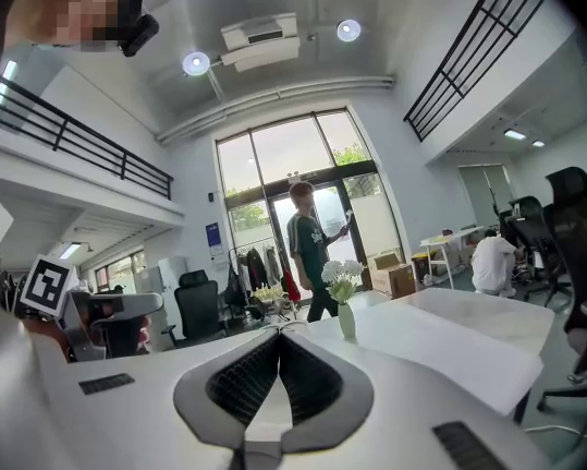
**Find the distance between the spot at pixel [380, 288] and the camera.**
roughly 2.88 metres

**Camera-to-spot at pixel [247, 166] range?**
roughly 3.68 metres

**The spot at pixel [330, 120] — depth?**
roughly 3.93 metres

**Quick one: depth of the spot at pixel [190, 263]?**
roughly 3.11 metres

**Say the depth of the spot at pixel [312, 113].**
roughly 3.88 metres

